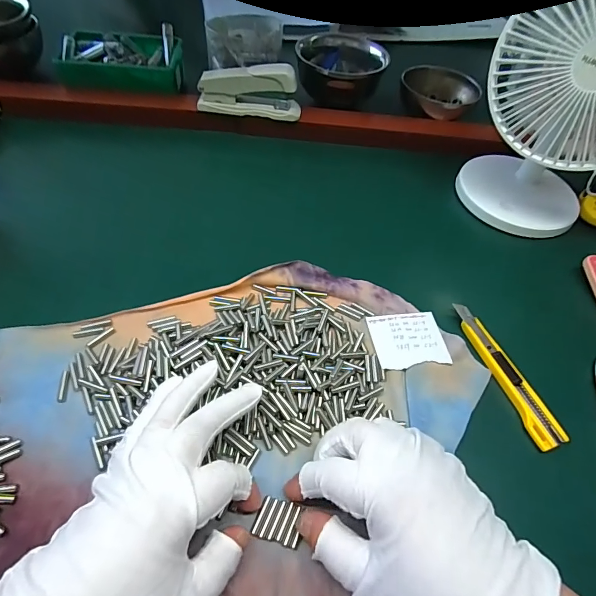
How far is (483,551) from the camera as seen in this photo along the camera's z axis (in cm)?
18.2

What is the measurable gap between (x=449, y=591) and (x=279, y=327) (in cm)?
20.0

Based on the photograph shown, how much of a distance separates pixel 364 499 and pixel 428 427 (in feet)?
0.347

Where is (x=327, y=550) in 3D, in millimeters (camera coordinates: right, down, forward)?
(16, 136, 211)

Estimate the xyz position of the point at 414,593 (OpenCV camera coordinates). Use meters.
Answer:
(0.053, 0.134, 0.177)

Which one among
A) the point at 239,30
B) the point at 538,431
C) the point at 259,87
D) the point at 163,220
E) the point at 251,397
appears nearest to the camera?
the point at 251,397

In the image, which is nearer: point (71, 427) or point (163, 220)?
point (71, 427)

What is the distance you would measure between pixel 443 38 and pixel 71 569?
921mm

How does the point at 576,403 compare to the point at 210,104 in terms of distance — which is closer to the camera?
the point at 576,403

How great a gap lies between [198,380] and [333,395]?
98 millimetres

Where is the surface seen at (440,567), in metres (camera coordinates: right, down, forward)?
(0.064, 0.121, 0.175)

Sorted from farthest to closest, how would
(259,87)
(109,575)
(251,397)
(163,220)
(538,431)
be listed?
(163,220), (259,87), (538,431), (251,397), (109,575)

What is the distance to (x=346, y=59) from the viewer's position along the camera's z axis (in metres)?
0.565

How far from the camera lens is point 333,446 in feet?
0.770

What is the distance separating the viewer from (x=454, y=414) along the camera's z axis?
0.291m

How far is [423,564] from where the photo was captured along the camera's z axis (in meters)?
0.177

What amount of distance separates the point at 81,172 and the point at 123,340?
42.3 centimetres

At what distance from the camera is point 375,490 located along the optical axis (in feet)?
0.639

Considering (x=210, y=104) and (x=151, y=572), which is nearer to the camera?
(x=151, y=572)

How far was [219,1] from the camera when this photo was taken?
2.377ft

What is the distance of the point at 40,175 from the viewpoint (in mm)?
554

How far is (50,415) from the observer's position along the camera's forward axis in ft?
0.883
